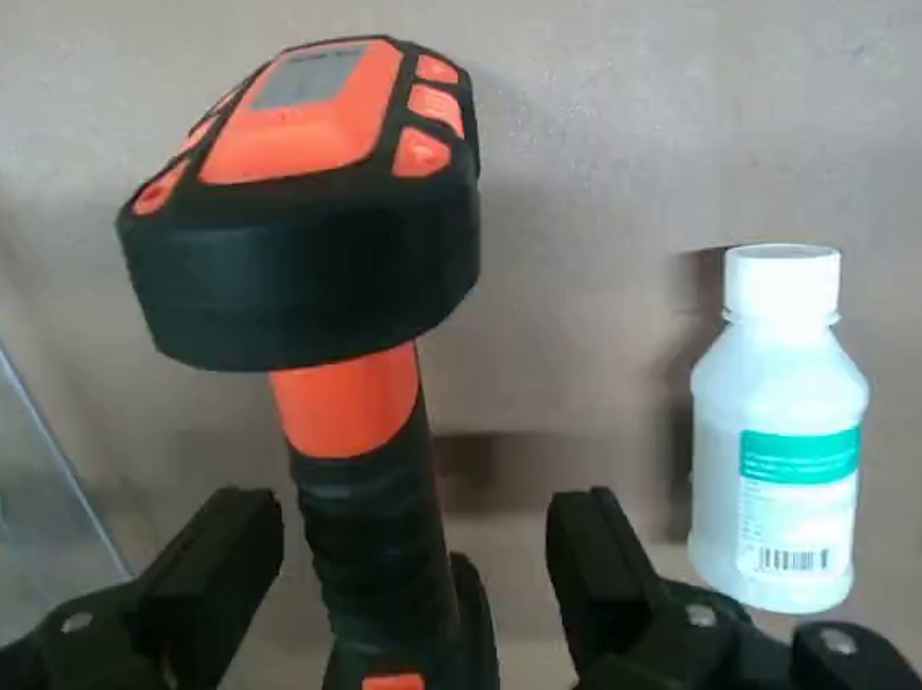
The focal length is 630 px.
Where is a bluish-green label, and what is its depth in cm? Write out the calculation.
Location: (771, 458)
Opposite edges: (741, 459), (858, 454)
Span in the image = √((858 - 741)² + (459 - 454)²) = 117 px
Actual span ≈ 3.0 cm
Depth = focal length × actual span / span in the image = 630 × 3.0 / 117 = 16.2 cm
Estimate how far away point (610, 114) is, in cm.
18.6
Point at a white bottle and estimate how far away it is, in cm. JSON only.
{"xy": [779, 389], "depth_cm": 16.5}
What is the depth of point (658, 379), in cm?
20.5
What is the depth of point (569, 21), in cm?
18.0
